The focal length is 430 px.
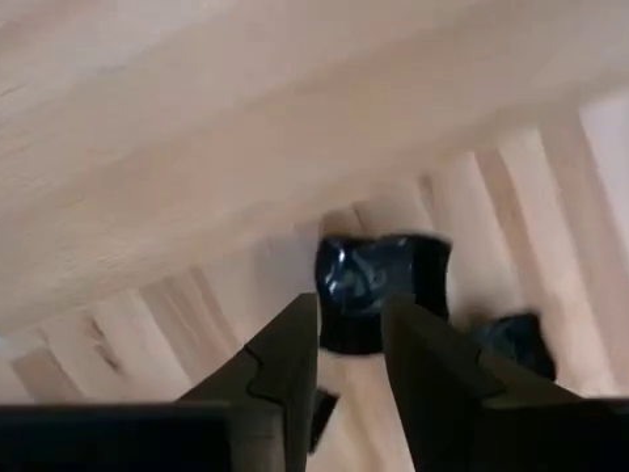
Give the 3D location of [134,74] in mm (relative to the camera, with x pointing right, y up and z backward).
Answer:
(-59, 53, -137)

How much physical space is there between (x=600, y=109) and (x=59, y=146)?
0.312m

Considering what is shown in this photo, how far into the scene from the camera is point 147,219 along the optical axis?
15.4 cm

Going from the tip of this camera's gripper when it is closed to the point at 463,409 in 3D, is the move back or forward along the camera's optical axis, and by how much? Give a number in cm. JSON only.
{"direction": "back", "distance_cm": 4.8}

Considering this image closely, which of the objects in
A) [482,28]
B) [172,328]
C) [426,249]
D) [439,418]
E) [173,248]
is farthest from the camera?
[172,328]

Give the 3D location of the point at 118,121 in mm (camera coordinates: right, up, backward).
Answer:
(-66, 38, -142)

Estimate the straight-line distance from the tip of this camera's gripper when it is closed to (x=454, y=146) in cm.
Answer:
7.2

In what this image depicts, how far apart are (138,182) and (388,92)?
0.300ft

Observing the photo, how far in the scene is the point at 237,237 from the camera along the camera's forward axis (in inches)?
6.10

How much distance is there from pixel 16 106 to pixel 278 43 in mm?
90

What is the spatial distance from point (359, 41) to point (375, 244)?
0.536 ft

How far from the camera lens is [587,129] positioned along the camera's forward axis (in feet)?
0.928

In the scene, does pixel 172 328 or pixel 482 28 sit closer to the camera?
pixel 482 28

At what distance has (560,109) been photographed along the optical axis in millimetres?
141

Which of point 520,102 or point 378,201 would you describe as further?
point 378,201

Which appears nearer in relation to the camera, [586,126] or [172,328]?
[586,126]

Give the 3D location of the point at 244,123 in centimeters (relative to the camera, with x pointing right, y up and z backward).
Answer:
(-2.4, 3.8, -14.3)

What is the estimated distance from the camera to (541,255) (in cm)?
30.6

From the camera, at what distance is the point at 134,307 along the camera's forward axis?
12.79 inches

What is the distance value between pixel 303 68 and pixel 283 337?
0.094 meters

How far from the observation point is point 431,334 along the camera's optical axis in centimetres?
7.9

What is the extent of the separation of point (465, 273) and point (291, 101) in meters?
0.219

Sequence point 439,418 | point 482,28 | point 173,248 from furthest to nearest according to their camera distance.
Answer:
point 173,248 > point 482,28 > point 439,418

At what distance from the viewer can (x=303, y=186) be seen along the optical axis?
5.89 inches

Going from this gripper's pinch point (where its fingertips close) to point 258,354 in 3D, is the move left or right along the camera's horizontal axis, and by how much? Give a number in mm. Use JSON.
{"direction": "left", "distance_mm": 19}

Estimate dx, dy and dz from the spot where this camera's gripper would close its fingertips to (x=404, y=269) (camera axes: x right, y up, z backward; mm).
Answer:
(49, -3, -173)

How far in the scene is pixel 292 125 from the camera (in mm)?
143
